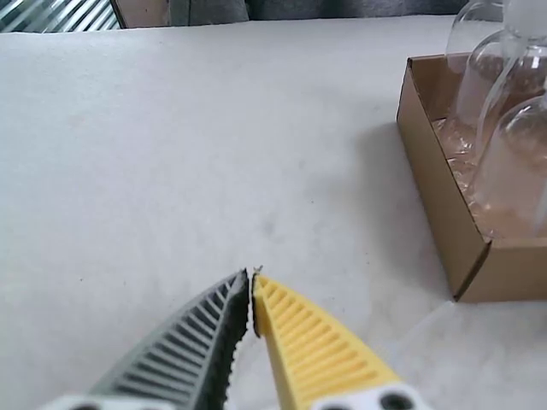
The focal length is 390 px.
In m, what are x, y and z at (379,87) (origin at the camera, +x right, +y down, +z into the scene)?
(0.110, -0.126, 0.410)

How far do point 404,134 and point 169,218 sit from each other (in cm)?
21.6

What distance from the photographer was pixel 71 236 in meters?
0.307

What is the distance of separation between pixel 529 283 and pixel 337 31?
1.273 ft

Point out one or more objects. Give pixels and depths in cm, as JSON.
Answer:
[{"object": "box", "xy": [436, 189], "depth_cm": 27.1}]

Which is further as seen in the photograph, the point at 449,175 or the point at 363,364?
the point at 449,175

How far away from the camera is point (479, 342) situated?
23.3cm

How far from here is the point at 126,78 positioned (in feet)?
1.511

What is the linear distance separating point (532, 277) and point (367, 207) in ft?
0.389

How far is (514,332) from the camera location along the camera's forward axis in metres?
0.235

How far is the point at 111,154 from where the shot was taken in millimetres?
370

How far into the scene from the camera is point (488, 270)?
8.66 inches

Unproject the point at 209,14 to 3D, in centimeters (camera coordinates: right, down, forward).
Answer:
(-9.4, -27.7, 56.0)

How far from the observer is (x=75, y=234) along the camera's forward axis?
308 millimetres

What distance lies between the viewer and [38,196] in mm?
339

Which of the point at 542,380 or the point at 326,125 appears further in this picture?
the point at 326,125

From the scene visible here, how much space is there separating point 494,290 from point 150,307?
0.219 m

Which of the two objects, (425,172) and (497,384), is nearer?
(497,384)
